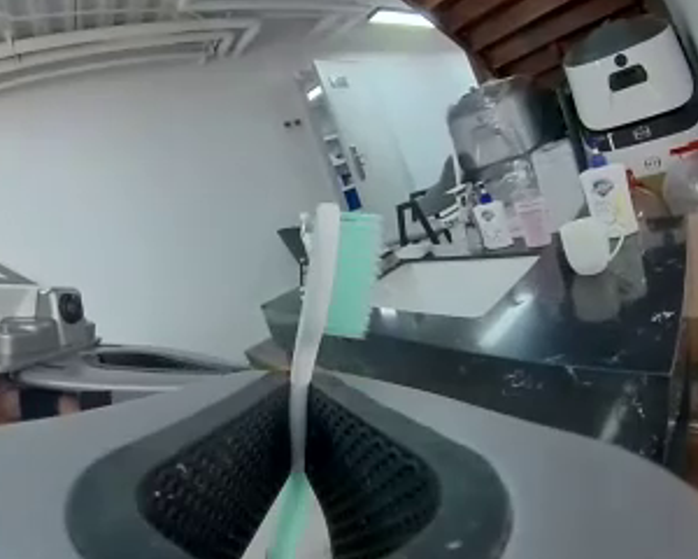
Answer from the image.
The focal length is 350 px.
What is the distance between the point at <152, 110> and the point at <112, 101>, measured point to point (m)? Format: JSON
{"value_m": 0.31}
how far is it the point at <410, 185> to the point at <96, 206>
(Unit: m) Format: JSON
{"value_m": 2.94}
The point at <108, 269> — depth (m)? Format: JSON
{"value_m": 2.04}
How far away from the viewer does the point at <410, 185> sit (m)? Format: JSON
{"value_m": 3.62}
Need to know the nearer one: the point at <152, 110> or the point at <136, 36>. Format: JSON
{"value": "point at <136, 36>"}
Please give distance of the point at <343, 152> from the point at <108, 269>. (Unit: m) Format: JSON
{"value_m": 2.20}
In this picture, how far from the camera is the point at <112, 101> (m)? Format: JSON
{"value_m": 1.95}
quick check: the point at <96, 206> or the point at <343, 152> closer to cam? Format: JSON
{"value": "point at <96, 206>"}
